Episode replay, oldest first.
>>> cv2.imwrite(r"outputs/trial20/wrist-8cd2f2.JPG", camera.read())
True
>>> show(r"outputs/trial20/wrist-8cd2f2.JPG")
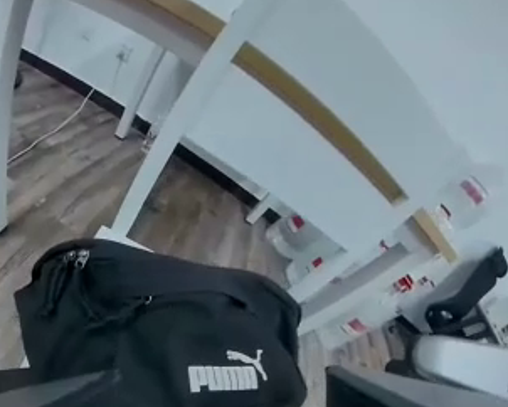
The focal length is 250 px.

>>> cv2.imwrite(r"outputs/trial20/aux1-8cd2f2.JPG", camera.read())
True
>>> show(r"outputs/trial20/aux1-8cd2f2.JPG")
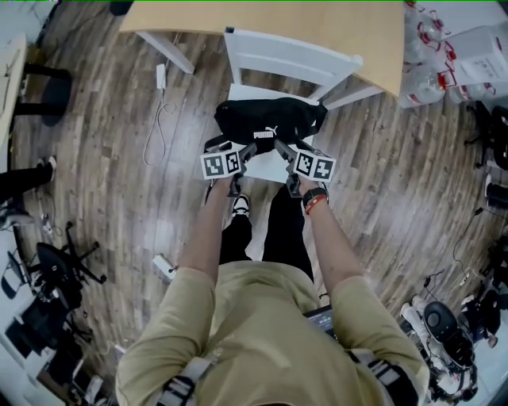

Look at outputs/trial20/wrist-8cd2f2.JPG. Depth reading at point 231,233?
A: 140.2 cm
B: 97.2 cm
A
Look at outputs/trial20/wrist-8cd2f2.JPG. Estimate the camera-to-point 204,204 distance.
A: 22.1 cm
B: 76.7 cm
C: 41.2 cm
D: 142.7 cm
D
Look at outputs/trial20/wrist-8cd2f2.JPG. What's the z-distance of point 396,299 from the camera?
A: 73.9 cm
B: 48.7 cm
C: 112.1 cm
C
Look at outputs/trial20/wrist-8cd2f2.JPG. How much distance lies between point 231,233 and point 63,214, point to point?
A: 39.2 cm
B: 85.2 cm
B
